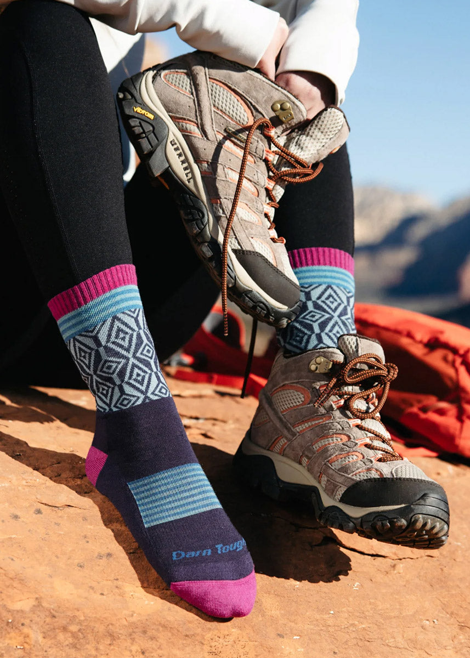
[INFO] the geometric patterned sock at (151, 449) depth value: 761 millimeters.
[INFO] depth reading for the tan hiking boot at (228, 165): 809 millimeters.
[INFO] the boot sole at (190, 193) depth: 801 millimeters.
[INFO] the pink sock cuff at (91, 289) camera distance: 758 millimeters.
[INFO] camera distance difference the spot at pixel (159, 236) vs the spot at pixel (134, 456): 244 millimeters.
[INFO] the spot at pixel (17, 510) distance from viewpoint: 758 millimeters.
